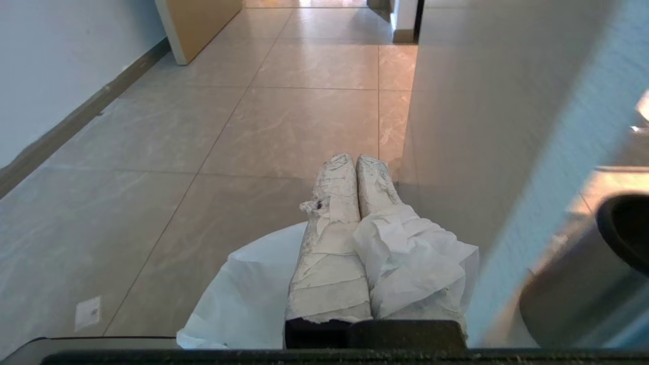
**Which is closer: pixel (234, 85), pixel (142, 258)?**
pixel (142, 258)

**For this image, determine the depth of pixel (176, 198). Give it in feet. Digits only.**
3.4

**Depth estimate for pixel (34, 151), please. Give it in feet. Digits only.**
3.8

**Find the depth of pixel (281, 90). Give it in feet. Digits only.**
5.0

